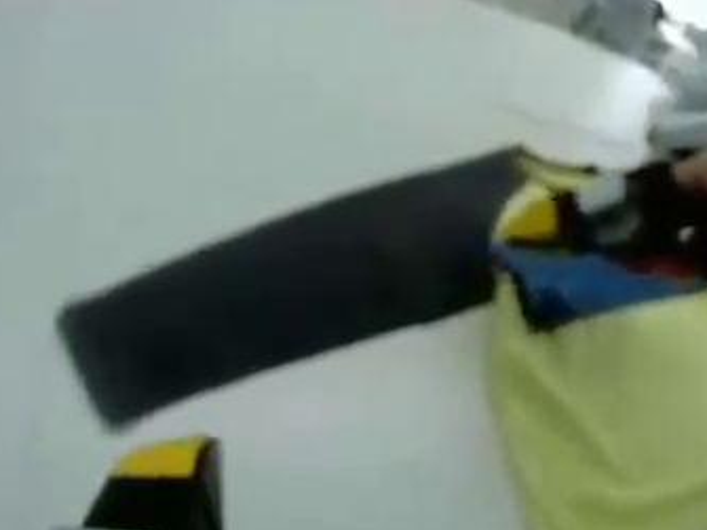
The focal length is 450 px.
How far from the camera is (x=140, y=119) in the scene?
38.2 cm

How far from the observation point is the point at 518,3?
2083mm

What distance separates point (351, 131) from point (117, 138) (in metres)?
0.23

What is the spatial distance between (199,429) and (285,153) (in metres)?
0.25

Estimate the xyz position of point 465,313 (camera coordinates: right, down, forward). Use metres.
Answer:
(0.081, 0.036, 0.322)

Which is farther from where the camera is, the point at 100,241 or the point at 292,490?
the point at 100,241

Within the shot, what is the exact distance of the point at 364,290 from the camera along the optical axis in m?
0.32

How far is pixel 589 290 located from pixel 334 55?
423mm

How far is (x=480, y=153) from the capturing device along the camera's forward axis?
0.47 meters

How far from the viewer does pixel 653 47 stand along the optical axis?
2.12 metres

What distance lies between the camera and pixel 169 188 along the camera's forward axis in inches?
13.23

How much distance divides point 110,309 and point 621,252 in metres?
0.34

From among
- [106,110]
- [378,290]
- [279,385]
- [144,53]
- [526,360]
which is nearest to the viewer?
[279,385]

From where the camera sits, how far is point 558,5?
207.8 cm

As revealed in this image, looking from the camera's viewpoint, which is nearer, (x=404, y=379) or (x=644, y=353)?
(x=404, y=379)

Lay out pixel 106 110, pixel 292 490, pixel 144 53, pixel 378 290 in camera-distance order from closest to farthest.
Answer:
1. pixel 292 490
2. pixel 378 290
3. pixel 106 110
4. pixel 144 53

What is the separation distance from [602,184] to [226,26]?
1.730 feet

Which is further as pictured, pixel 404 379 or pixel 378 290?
pixel 378 290

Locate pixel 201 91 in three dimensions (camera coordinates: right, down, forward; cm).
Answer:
(-16.8, -17.4, 43.0)

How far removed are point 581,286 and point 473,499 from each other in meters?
0.22

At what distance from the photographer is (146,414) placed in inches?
8.92

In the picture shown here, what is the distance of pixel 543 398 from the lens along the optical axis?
27.7 cm

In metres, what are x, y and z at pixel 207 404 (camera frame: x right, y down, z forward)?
(-0.087, 0.077, 0.240)
